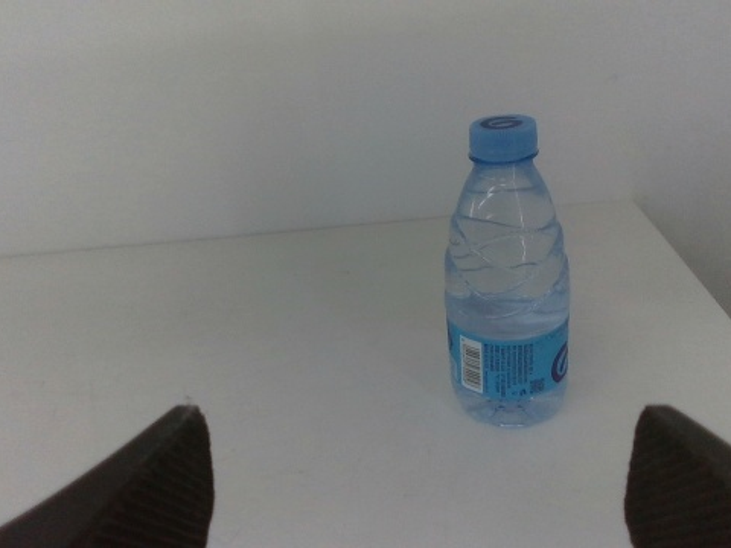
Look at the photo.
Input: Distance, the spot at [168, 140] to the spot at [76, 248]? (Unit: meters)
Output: About 0.151 meters apart.
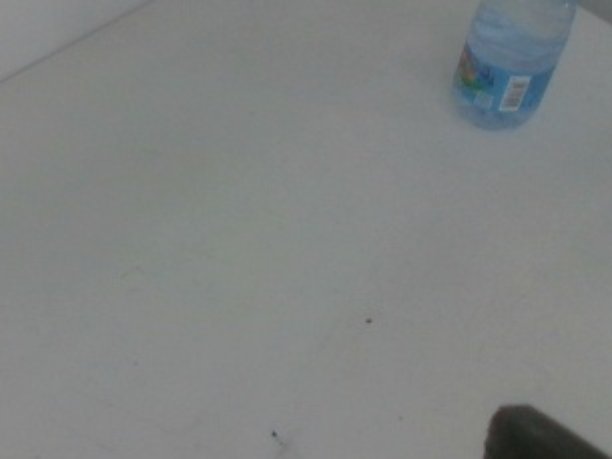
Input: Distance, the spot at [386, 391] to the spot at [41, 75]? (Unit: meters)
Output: About 0.380 meters apart.
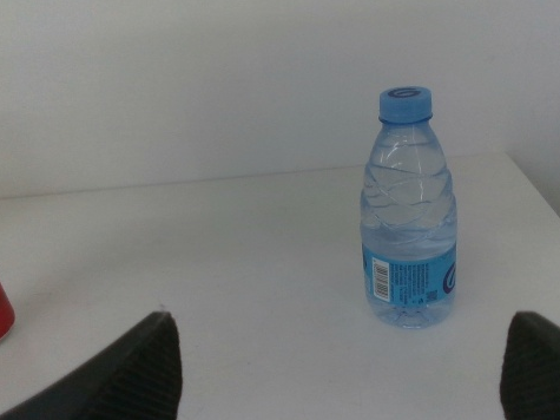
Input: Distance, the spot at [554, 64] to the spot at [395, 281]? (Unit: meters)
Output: About 0.378 meters apart.
